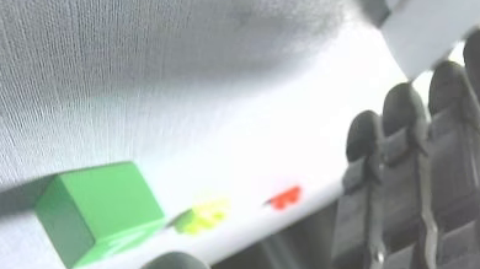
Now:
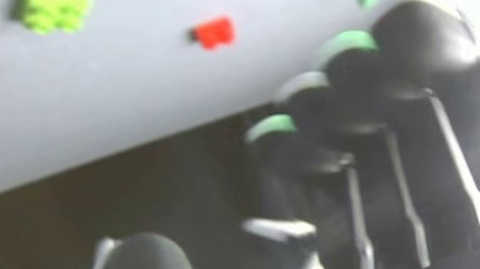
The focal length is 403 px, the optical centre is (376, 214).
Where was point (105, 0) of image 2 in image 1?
[233, 199]
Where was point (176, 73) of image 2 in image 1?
[241, 226]
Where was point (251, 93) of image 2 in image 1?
[280, 224]
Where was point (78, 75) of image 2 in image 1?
[178, 248]
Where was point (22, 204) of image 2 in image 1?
out of view
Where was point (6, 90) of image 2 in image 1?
out of view
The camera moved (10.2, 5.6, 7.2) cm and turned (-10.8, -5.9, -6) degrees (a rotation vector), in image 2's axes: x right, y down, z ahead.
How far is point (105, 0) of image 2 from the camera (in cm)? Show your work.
Same point in image 1: (233, 199)
Lens distortion: small
Without the rotation = (233, 199) rotated by (10.8, 5.9, 6) degrees = (281, 110)
Shift in x = 281 - 105 = 176 px
Pixels from centre = 281 - 376 = -95 px
Depth = (focal length * move right - pixels from centre * move ahead) / shift = (403 * 10.2 - (-95) * 7.2) / 176 = (4110.6 - (-684)) / 176 = 4794.6 / 176 = 27.2 cm
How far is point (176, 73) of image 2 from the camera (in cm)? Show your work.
Same point in image 1: (241, 226)
Lens distortion: small
Without the rotation = (241, 226) rotated by (10.8, 5.9, 6) degrees = (288, 138)
Shift in x = 288 - 176 = 112 px
Pixels from centre = 288 - 376 = -88 px
Depth = (focal length * move right - pixels from centre * move ahead) / shift = (403 * 10.2 - (-88) * 7.2) / 112 = (4110.6 - (-633.6)) / 112 = 4744.2 / 112 = 42.4 cm
